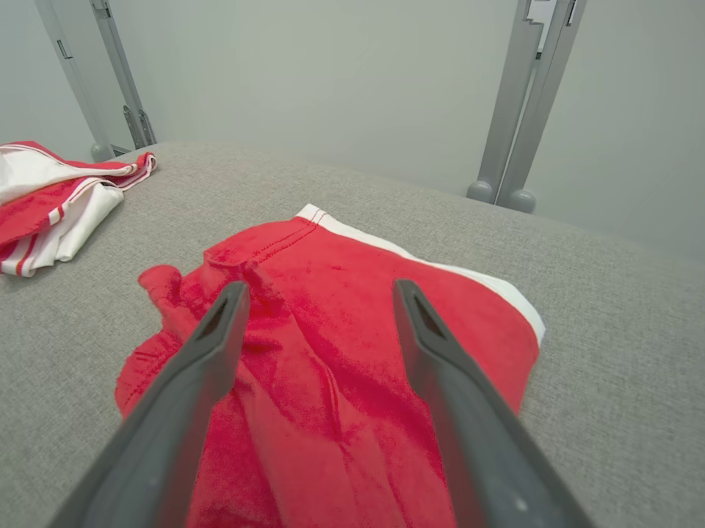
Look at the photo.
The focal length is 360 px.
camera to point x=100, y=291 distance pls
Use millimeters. Somewhere near 236 millimeters.
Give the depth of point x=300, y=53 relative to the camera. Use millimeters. Approximately 666 millimeters.
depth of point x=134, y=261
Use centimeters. I'd say 26.0 centimeters.
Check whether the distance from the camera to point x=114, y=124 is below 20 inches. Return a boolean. False
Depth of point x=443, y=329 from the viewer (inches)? It's about 3.6 inches away.
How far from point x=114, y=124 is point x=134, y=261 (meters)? I get 1.045 meters.
